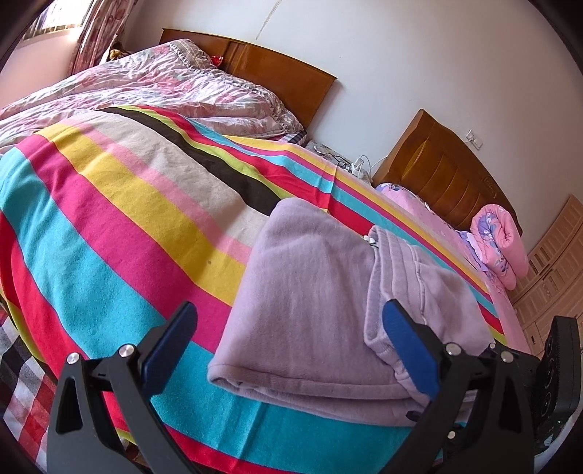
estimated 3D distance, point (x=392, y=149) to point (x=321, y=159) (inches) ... 49.8
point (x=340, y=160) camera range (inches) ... 57.2
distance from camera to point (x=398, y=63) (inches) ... 43.1
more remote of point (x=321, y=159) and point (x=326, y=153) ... point (x=326, y=153)
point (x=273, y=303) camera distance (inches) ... 6.5
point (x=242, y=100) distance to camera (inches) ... 41.5
